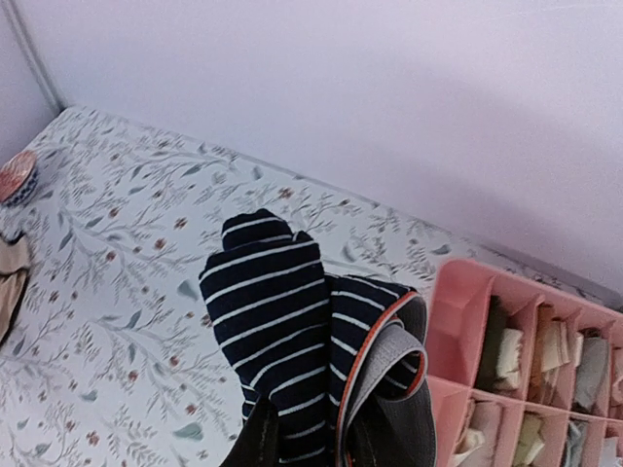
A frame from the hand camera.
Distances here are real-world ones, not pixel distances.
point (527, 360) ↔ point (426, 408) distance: 9.3 inches
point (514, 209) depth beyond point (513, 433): 4.3 inches
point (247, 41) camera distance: 12.5 inches
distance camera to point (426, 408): 4.0 inches
